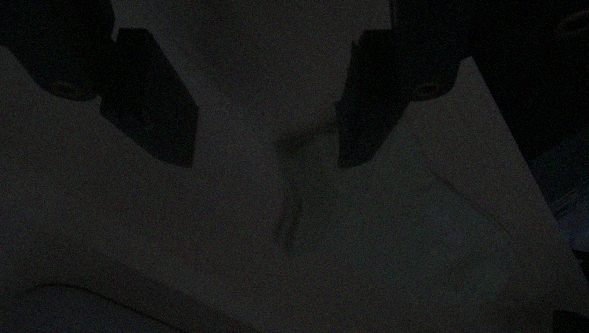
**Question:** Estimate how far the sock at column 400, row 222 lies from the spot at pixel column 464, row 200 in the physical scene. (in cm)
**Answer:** Approximately 4.3 cm.

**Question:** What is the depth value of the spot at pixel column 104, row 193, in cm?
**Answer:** Approximately 15.5 cm.

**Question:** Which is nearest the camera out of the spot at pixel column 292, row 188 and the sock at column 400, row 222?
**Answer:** The spot at pixel column 292, row 188.

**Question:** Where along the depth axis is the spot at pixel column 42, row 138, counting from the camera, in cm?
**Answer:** Approximately 13.8 cm.

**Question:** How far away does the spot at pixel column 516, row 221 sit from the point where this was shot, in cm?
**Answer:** Approximately 20.6 cm.

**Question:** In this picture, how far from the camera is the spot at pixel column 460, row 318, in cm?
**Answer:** Approximately 25.2 cm.

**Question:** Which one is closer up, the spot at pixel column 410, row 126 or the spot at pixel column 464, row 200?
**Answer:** The spot at pixel column 410, row 126.

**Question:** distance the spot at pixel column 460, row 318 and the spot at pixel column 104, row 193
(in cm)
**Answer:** Approximately 28.1 cm.

